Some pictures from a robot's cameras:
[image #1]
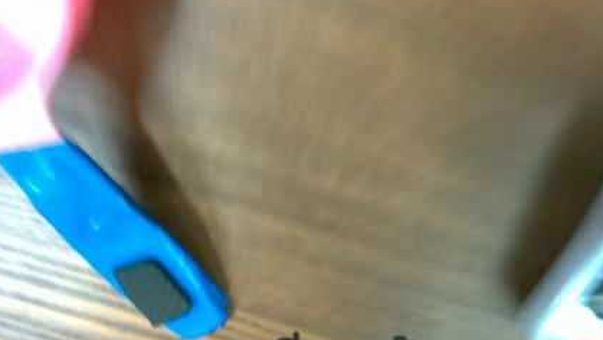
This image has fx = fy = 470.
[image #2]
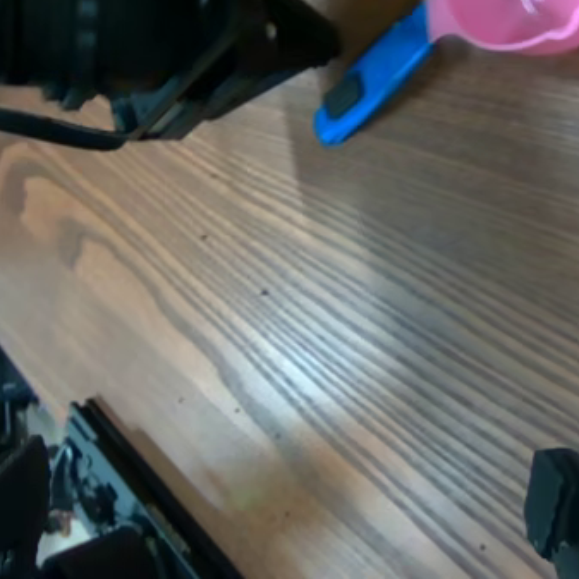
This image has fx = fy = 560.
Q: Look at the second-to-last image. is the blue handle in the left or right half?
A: left
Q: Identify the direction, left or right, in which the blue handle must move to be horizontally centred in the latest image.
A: left
